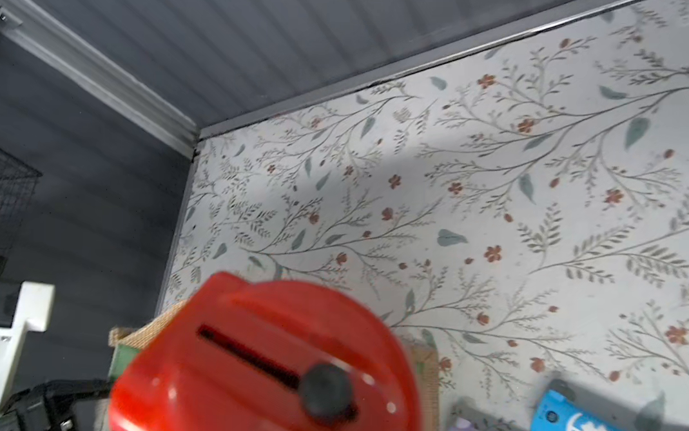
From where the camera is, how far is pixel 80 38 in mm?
633

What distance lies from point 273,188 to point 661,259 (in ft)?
1.463

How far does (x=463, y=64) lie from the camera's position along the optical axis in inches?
21.26

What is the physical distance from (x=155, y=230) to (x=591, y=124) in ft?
2.194

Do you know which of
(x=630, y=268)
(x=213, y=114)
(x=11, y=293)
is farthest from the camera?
(x=213, y=114)

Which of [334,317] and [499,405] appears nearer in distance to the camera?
[334,317]

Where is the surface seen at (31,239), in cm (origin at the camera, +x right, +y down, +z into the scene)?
(-45.9, 3.2, 57.9)

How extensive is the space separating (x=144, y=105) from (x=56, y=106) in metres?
0.144

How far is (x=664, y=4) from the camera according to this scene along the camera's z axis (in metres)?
0.447

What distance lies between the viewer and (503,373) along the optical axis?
0.398 meters

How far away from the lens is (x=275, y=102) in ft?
2.410

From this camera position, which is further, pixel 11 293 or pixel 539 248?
pixel 539 248

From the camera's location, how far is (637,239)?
15.23 inches

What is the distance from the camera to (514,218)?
44.3cm

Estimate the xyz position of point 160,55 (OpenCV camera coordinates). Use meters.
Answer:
(-0.294, -0.236, 0.657)

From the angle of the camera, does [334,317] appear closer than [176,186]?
Yes

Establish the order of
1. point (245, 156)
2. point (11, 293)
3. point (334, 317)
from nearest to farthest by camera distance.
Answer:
point (334, 317) → point (11, 293) → point (245, 156)

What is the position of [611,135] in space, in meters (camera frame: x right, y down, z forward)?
(0.237, -0.067, 0.426)

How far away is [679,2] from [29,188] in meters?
0.788

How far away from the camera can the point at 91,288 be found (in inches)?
25.36

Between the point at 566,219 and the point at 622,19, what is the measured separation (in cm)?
19.9

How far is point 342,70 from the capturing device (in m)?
0.652

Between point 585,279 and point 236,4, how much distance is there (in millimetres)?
486
